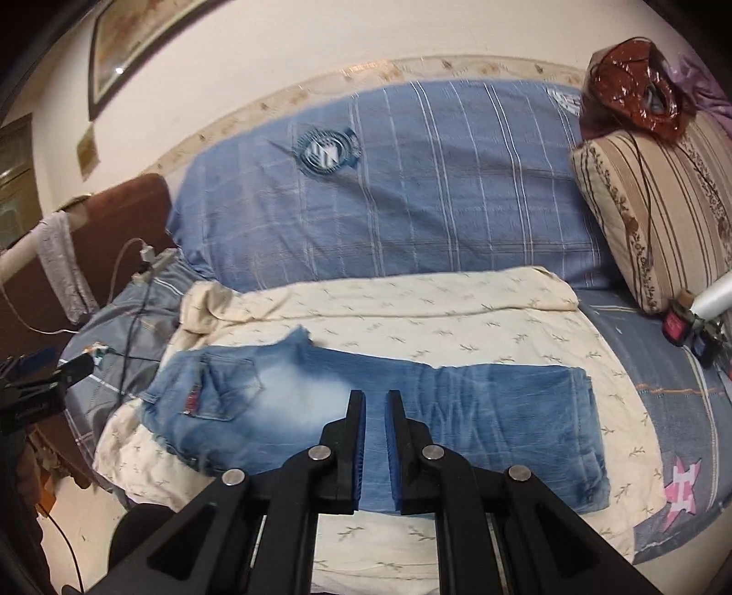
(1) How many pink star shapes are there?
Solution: There is one pink star shape.
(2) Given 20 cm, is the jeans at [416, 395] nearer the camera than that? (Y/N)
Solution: N
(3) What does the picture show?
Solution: A black two-jawed gripper is in front of a pair of folded blue jeans on a cloth-covered sofa.
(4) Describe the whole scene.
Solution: A pair of folded blue jeans lies on a cream patterned cloth spread over a sofa with a blue striped cover. A striped pillow with a shiny brown bag on top sits at the right, next to some small bottles. Black gripper jaws reach in from the bottom, and a framed picture hangs on the wall at the upper left.
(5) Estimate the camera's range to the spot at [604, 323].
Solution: 32.7 cm
